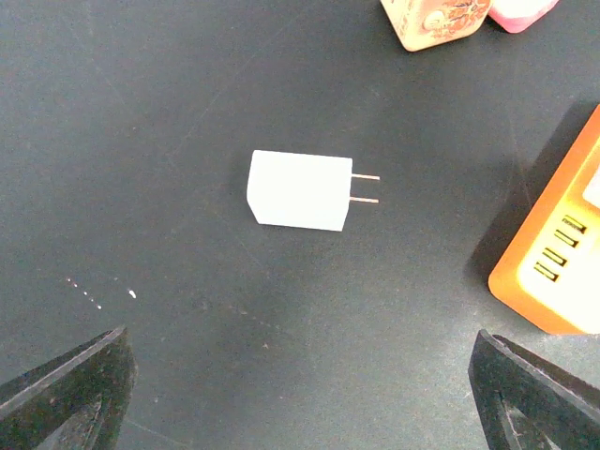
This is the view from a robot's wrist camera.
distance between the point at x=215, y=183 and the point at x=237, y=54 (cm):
9.9
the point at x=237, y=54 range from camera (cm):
26.1
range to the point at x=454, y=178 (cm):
23.0
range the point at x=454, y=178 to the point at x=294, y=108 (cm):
11.3
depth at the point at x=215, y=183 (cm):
23.5
